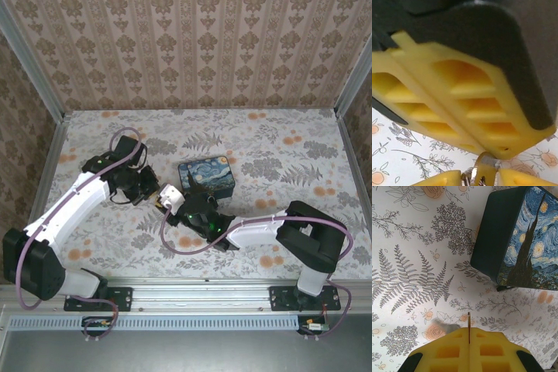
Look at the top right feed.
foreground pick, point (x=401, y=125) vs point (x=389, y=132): Point (x=401, y=125).
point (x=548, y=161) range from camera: 28.0 cm.
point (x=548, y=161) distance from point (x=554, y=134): 4.2 cm.
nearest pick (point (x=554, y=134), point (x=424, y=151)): Point (x=424, y=151).
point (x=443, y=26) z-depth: 3.7 cm.
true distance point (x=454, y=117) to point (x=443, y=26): 3.1 cm.
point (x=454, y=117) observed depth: 6.4 cm.
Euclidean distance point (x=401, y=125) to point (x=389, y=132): 20.6 cm.
